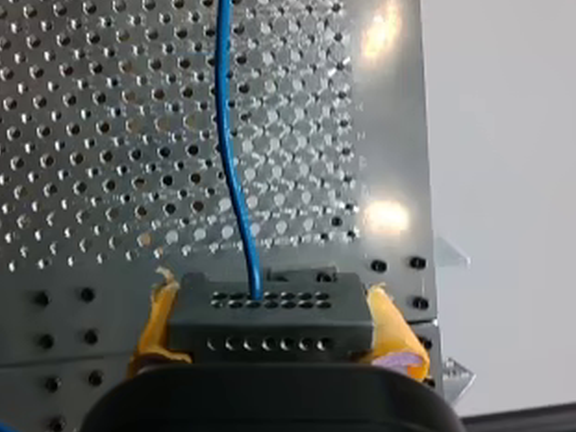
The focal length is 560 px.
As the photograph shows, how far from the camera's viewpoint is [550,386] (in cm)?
46.9

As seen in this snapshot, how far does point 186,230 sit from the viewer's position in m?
0.40

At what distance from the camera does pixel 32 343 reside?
38.5 centimetres

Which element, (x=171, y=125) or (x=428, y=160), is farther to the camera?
(x=428, y=160)

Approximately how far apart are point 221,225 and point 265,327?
0.30 m

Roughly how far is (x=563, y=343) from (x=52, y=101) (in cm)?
43.4

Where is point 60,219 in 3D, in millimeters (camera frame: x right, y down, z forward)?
(-160, 3, 385)

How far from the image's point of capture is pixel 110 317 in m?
0.39

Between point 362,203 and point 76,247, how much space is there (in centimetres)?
20.7

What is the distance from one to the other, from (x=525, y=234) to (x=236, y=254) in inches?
8.91

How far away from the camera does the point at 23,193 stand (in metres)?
0.38

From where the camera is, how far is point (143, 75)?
387mm

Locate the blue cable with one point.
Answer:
[234, 178]

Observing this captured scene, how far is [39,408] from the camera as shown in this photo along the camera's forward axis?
38.7 centimetres

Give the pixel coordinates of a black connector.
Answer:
[271, 308]

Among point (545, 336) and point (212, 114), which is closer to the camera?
point (212, 114)

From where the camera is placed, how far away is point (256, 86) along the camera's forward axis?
398mm

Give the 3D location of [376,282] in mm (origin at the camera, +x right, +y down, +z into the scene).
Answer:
(66, 49, 415)
